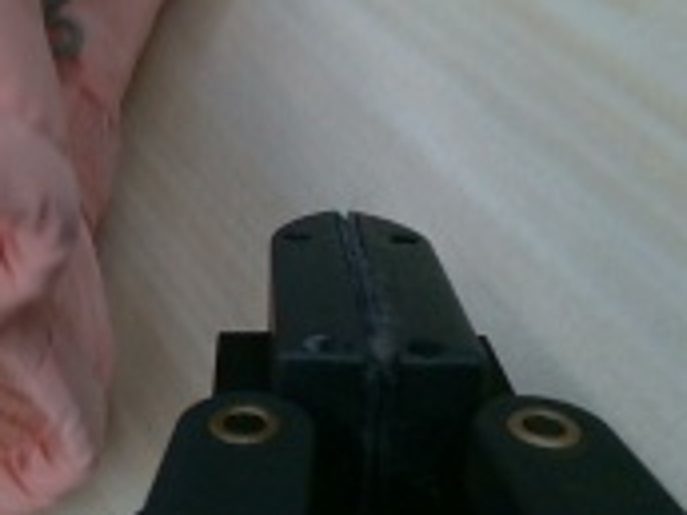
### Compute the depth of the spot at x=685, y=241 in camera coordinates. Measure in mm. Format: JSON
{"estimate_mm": 142}

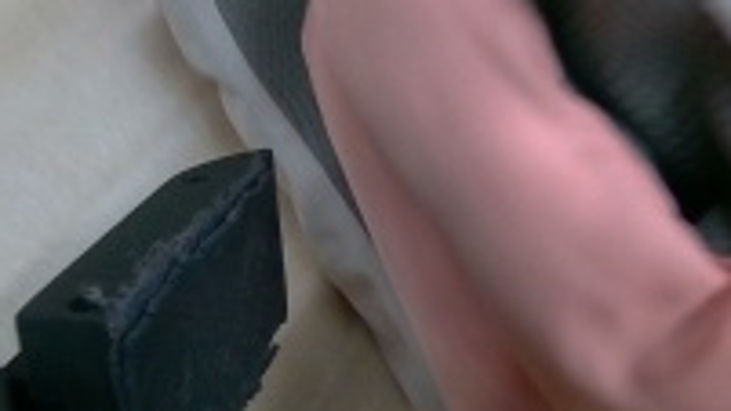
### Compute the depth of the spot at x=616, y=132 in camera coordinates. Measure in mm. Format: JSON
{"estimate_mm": 70}

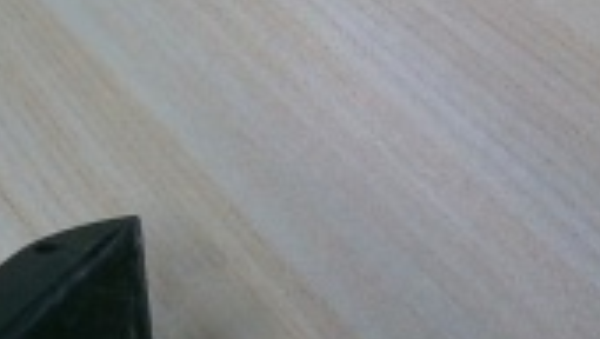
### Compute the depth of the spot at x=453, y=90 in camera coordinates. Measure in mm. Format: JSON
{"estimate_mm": 115}

